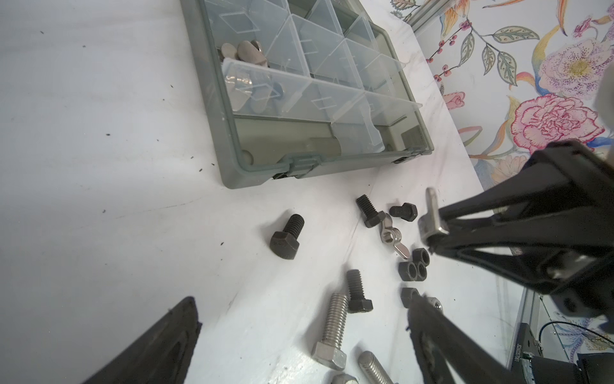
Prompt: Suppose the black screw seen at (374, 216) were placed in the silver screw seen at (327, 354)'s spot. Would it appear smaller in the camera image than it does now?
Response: no

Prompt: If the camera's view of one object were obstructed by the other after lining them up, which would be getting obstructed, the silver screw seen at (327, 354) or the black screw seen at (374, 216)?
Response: the black screw

